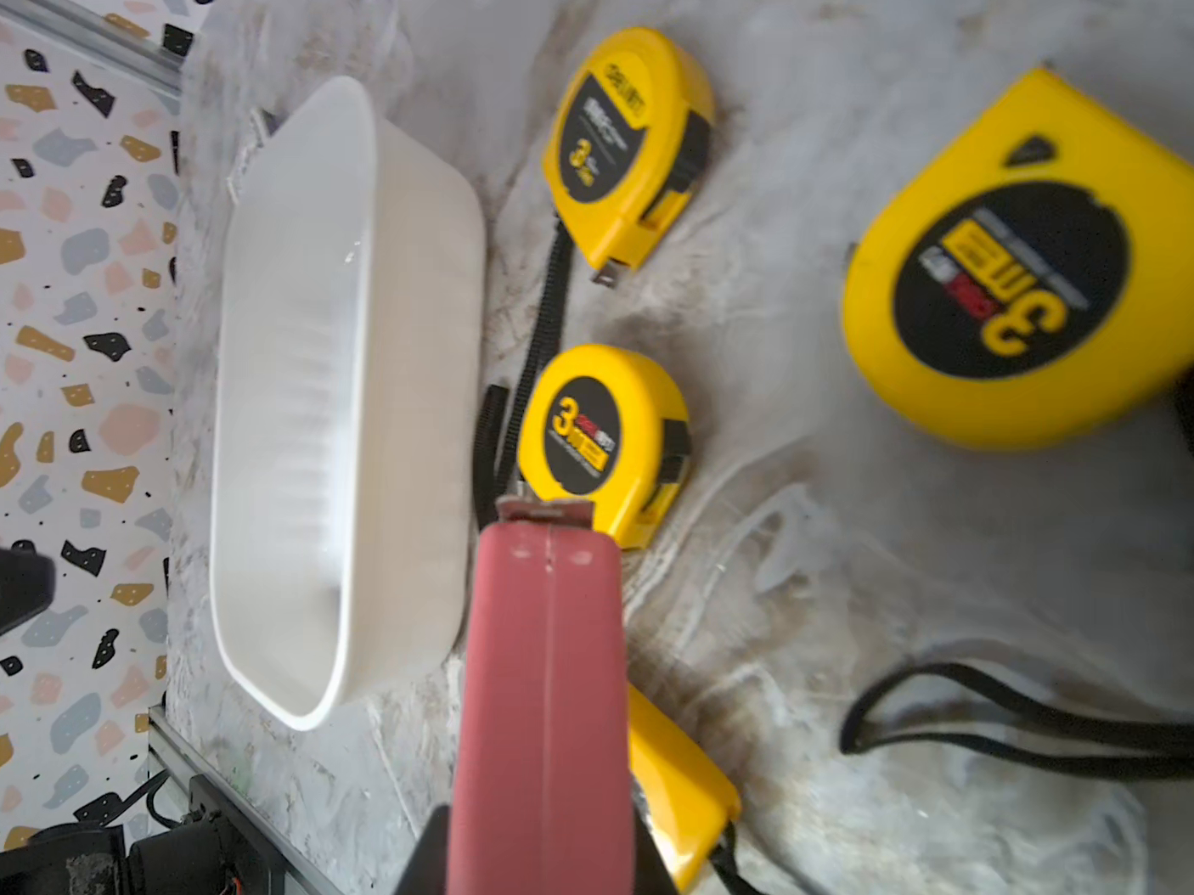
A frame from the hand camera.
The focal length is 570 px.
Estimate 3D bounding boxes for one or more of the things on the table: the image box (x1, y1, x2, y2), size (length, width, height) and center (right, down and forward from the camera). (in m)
1. yellow tape measure: [543, 28, 715, 282], [0.052, 0.051, 0.028], [0.012, -0.084, 0.194] m

